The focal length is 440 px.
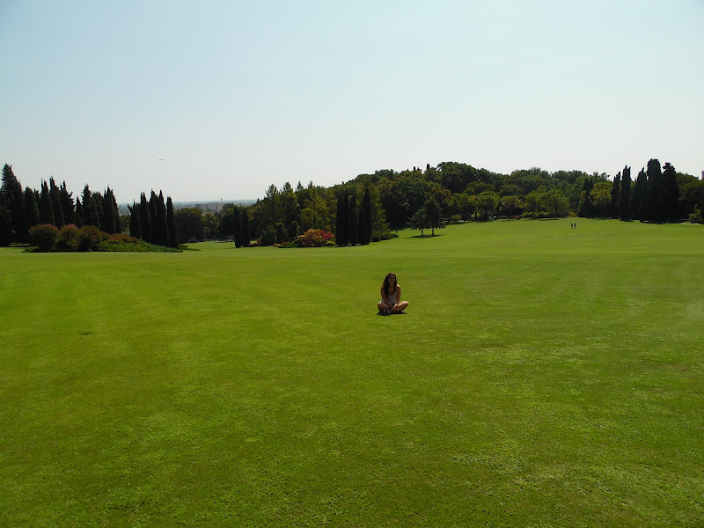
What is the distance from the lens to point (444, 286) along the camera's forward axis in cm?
1959

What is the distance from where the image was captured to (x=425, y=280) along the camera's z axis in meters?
21.5

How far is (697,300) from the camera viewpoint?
15156 mm

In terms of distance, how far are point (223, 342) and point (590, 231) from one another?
71485mm

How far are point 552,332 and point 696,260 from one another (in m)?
19.9

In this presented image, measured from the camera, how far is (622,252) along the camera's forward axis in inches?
1321

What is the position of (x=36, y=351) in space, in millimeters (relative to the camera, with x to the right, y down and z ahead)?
(-7592, 2107, 10484)

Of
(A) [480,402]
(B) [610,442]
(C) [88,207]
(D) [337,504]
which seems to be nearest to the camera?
(D) [337,504]

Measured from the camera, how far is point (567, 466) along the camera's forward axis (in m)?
5.54

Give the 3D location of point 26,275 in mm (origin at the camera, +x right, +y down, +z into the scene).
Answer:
(-15895, 581, 21297)

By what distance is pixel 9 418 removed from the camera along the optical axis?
7.15 meters

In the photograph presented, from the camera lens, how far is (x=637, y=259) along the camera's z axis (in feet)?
87.8

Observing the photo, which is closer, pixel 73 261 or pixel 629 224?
pixel 73 261

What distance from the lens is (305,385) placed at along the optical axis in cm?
818

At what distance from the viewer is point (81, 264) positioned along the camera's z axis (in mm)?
26641

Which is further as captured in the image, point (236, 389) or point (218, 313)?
point (218, 313)

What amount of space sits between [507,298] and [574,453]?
36.0 ft

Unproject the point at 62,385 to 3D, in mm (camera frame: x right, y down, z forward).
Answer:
(-5605, 2356, 8422)

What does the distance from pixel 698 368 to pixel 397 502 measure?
730cm

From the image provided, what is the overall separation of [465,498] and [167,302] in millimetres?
13790

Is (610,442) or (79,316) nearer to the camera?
(610,442)

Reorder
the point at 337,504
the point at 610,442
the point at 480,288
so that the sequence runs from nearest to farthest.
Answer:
the point at 337,504 → the point at 610,442 → the point at 480,288

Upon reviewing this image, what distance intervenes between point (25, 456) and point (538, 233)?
250 ft
